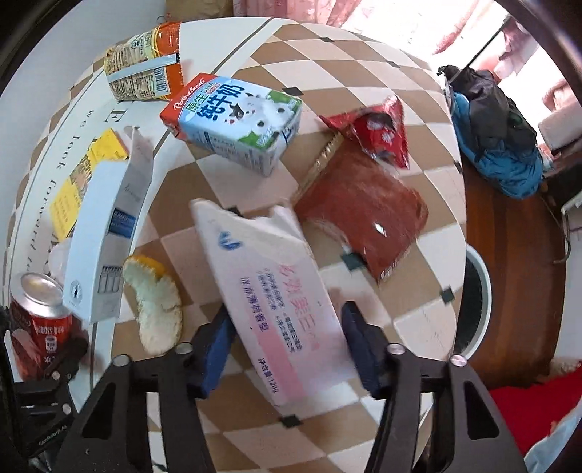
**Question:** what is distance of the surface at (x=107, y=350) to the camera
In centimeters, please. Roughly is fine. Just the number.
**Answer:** 12

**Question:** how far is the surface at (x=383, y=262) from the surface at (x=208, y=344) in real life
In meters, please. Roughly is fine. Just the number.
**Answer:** 0.11

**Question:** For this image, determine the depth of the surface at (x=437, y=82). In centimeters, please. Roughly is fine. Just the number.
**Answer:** 18

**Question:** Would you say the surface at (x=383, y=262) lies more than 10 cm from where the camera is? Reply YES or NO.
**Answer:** YES

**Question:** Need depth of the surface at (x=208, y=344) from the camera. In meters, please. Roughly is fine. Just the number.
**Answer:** 0.08

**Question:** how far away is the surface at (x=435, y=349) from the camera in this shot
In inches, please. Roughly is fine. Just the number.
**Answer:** 5

